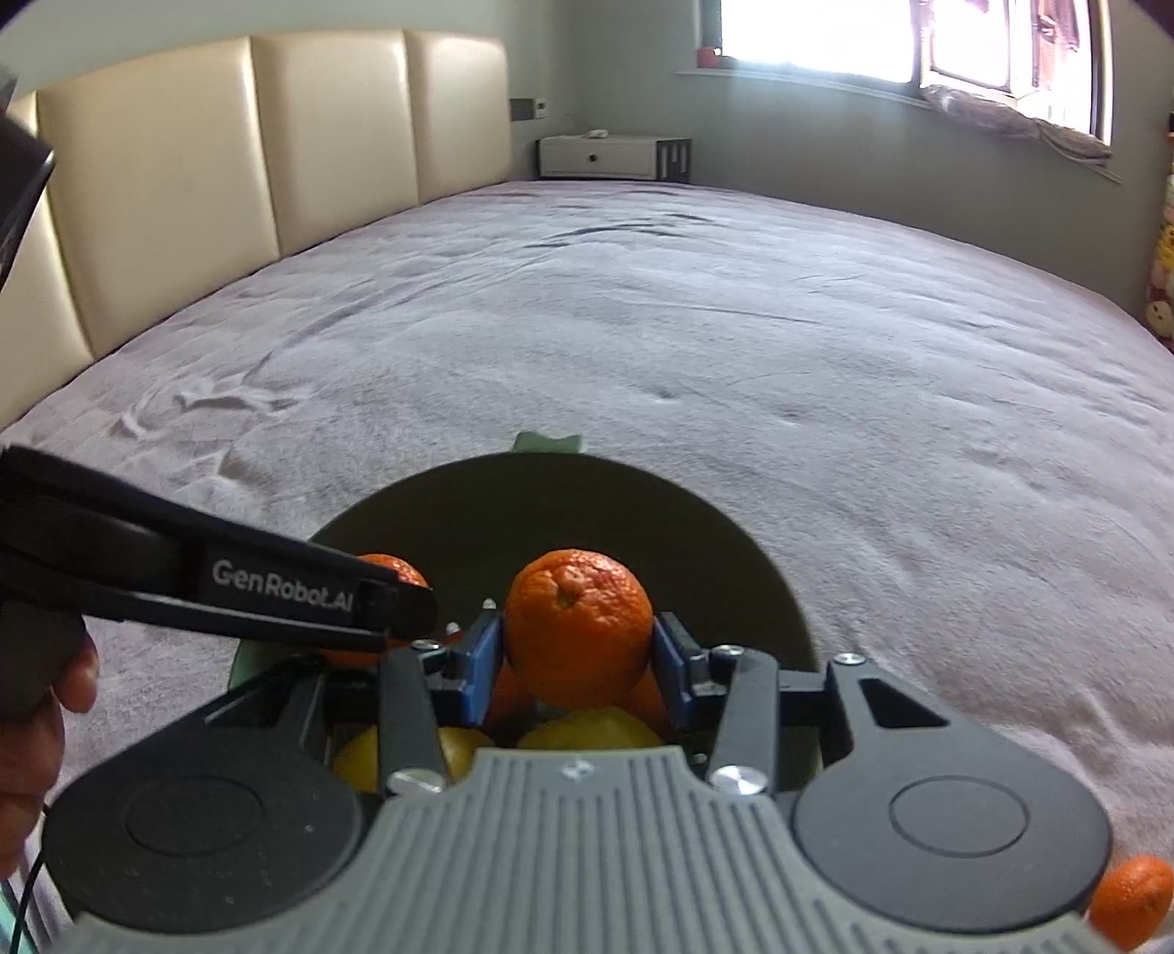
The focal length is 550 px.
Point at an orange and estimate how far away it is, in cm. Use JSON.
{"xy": [577, 610], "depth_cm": 12.6}
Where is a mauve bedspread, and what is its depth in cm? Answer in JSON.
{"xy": [939, 432], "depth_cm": 37.0}
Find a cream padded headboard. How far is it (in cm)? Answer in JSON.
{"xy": [205, 164], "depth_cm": 69.3}
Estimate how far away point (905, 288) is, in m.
0.666
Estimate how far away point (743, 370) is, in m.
0.458
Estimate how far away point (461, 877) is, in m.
0.042
